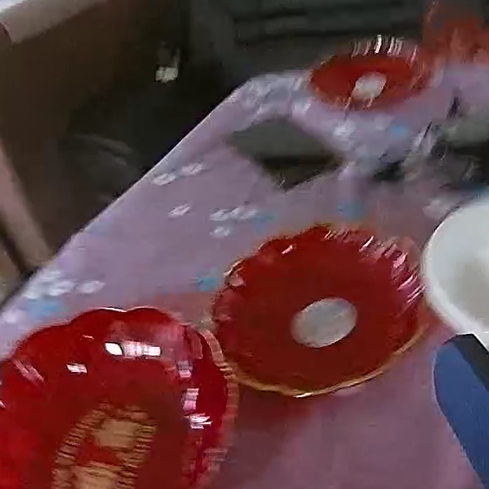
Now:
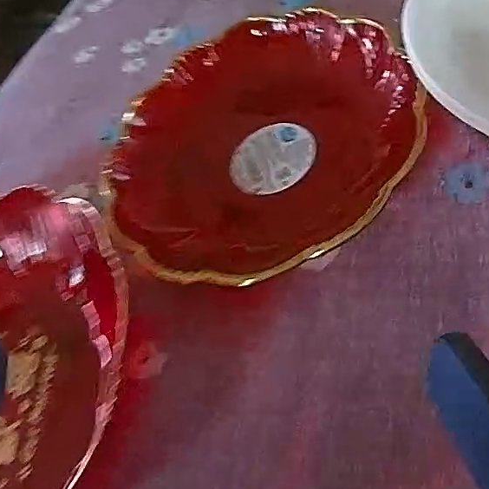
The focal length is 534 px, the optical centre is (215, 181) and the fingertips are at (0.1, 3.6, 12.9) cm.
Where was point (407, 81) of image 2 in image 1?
[421, 288]
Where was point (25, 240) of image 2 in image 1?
[143, 344]
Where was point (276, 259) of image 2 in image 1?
[322, 384]
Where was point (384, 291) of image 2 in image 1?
[384, 413]
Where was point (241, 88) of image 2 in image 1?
[308, 272]
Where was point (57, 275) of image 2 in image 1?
[163, 372]
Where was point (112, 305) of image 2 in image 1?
[221, 395]
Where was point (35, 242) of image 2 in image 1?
[151, 347]
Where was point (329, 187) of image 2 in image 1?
[360, 346]
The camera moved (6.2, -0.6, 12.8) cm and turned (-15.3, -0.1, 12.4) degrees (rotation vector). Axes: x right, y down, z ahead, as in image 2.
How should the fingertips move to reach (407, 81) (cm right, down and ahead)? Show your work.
Same point in image 1: (421, 288)
Lens distortion: too large to triangulate
Depth by eye ≈ 22.0 cm
Right of the camera ≈ 8.4 cm
Down from the camera ≈ -4.4 cm
Offset = (right, down, depth) - fingertips = (8.4, -4.4, 22.0) - (0.1, 3.6, 12.9) = (8.3, -8.0, 9.1) cm
Between the fingers? no
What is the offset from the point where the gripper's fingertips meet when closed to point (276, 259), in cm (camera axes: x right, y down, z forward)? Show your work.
Same point in image 1: (322, 384)
Lens distortion: too large to triangulate
Depth by eye ≈ 21.2 cm
Right of the camera = (x - centre x) · depth / focal length = (276 - 215) · 21.2 / 534 = 2.4 cm
Down from the camera = (y - centre y) · depth / focal length = (259 - 181) · 21.2 / 534 = 3.1 cm
Offset = (right, down, depth) - fingertips = (2.4, 3.1, 21.2) - (0.1, 3.6, 12.9) = (2.3, -0.5, 8.3) cm
Between the fingers? no
